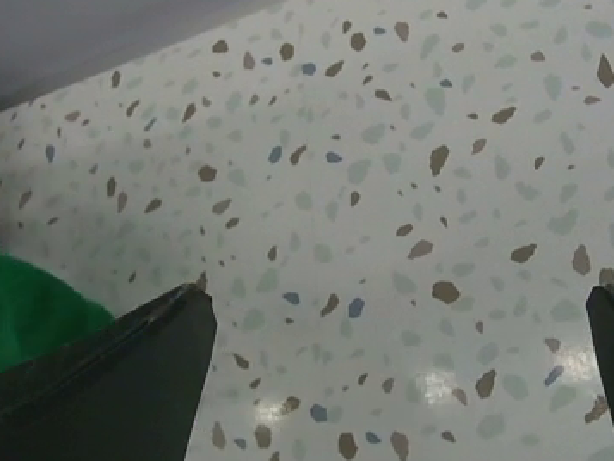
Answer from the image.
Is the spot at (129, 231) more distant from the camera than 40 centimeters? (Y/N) Y.
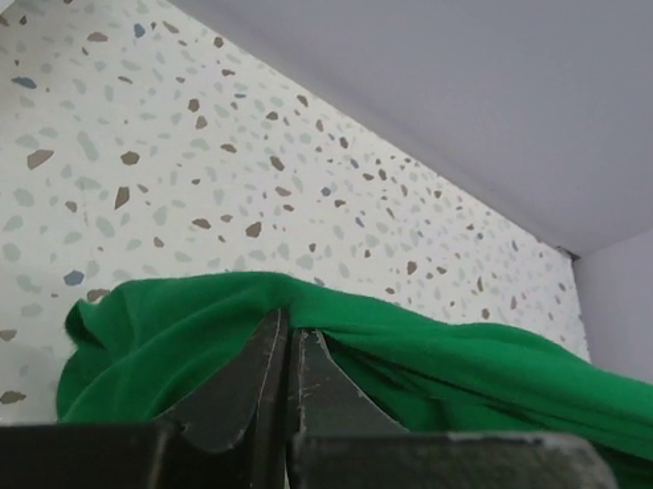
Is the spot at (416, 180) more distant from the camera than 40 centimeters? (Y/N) Y.
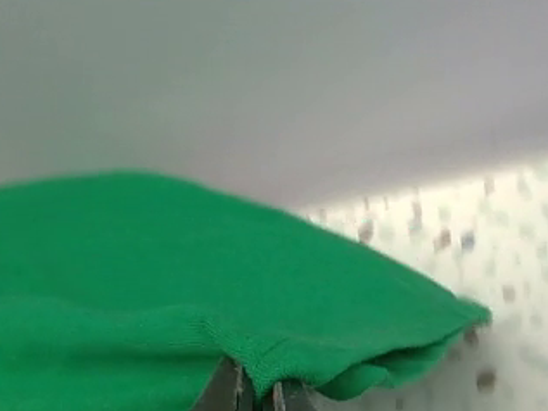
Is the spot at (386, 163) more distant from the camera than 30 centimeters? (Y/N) Y.
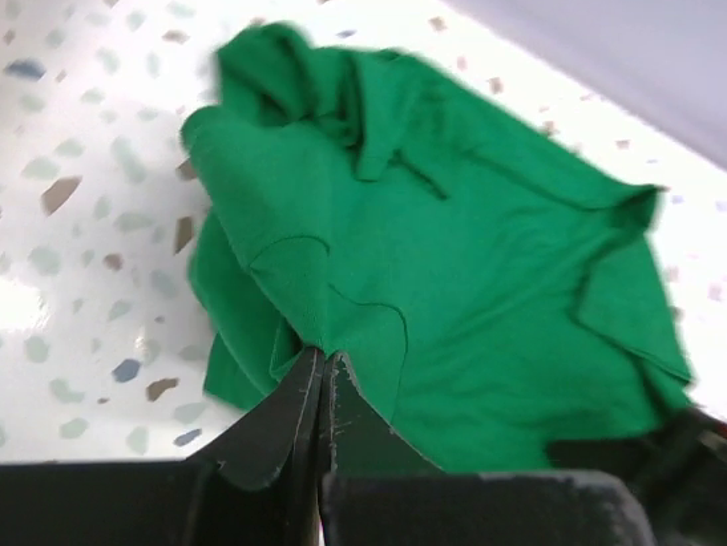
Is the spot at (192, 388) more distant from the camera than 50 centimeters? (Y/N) N.
